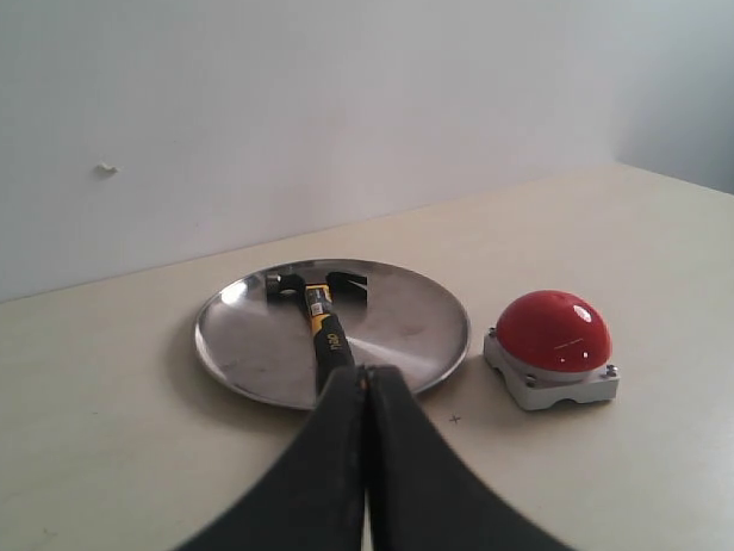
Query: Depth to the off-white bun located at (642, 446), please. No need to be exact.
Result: I don't see an off-white bun.
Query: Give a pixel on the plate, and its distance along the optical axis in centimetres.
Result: (247, 339), 56cm
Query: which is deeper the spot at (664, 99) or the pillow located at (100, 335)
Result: There isn't a pillow in this view.
